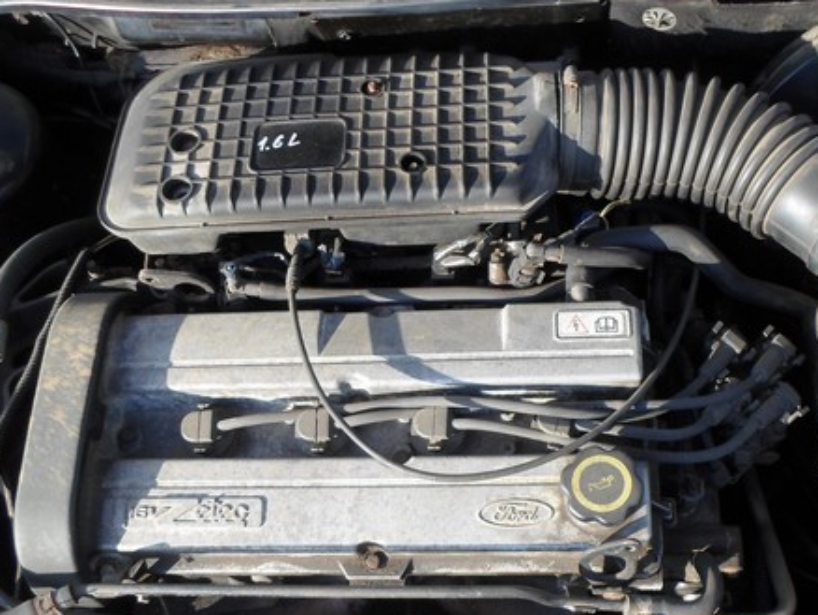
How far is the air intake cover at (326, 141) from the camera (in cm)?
79.8
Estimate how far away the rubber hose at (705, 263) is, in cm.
78.1
